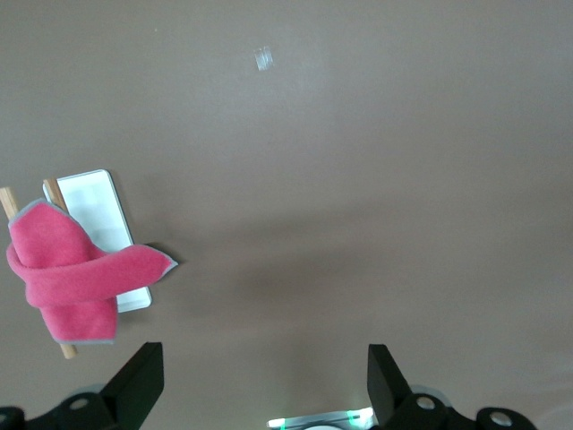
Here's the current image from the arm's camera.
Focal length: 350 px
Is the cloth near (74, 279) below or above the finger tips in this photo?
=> above
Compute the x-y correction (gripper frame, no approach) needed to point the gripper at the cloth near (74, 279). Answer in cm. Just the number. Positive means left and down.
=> (27.0, 4.2)
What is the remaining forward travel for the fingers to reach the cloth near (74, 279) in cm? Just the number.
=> 28.2
